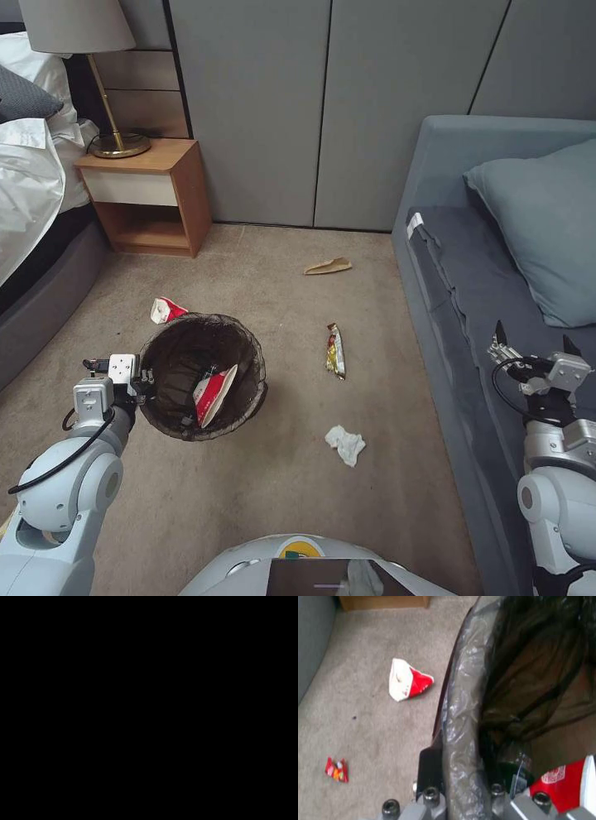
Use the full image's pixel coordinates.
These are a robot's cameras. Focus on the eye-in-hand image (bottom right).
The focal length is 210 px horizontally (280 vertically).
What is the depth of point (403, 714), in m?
0.685
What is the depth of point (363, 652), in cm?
85.2
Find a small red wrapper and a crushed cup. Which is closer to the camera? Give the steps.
Small red wrapper: at (337, 770), depth: about 59.9 cm
Crushed cup: at (406, 685), depth: about 69.0 cm
Comparison: 59.9 < 69.0
Closer: small red wrapper
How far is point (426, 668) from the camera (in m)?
0.765
